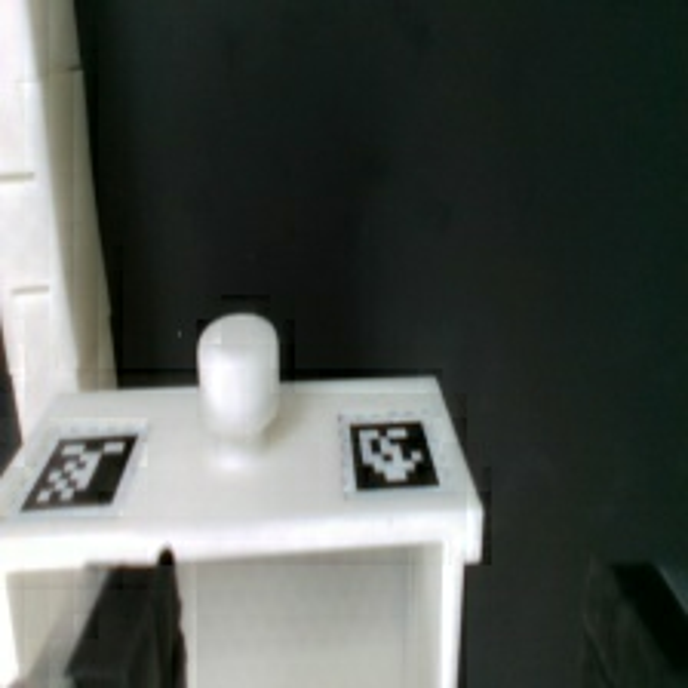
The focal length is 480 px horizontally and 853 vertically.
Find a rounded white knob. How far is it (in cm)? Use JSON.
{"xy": [238, 354], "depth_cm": 11.1}
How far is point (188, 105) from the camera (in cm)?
17.3
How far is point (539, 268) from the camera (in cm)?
19.6
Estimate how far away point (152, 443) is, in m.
0.125
